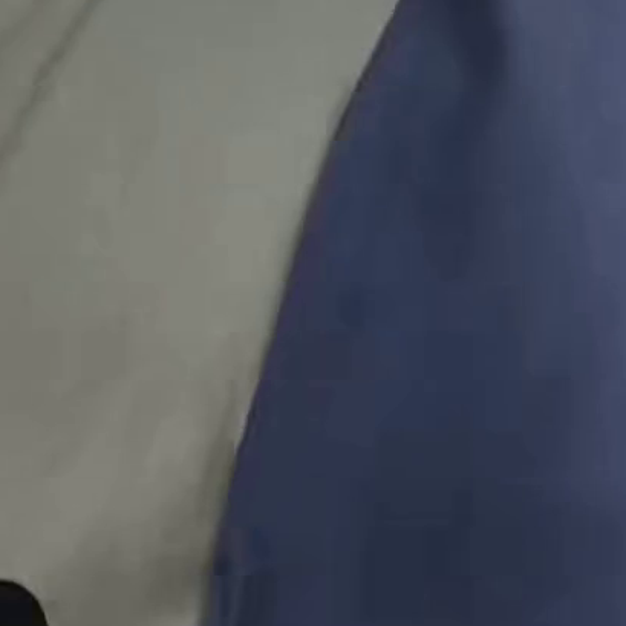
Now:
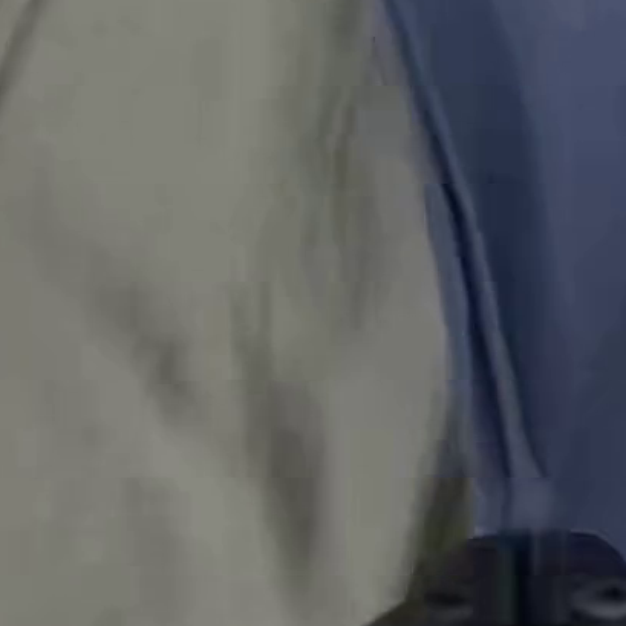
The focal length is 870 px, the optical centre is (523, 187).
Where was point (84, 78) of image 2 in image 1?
[98, 135]
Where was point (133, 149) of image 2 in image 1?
[135, 215]
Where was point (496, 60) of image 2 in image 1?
[463, 211]
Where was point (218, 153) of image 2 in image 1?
[211, 239]
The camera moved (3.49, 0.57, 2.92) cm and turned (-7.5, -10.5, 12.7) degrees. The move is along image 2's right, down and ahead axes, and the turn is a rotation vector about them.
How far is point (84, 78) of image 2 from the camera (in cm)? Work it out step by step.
Same point in image 1: (98, 135)
Lens distortion: too large to triangulate
Estimated depth ~ 20.5 cm
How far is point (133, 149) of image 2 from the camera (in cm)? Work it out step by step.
Same point in image 1: (135, 215)
Lens distortion: too large to triangulate
Estimated depth ~ 19.9 cm
